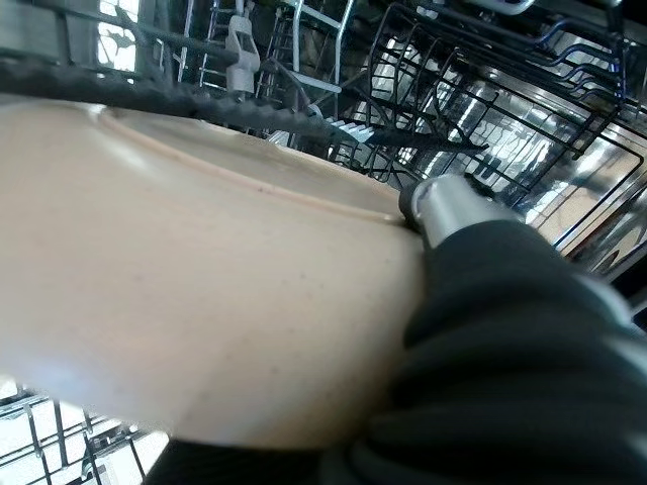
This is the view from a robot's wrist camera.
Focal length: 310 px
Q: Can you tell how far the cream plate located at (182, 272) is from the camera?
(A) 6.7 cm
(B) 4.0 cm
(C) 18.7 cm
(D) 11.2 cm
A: (A)
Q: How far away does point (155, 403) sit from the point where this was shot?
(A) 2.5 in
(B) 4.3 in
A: (A)
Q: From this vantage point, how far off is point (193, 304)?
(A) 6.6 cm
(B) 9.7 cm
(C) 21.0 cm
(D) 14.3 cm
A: (A)
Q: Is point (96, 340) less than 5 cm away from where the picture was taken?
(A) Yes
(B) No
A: (B)
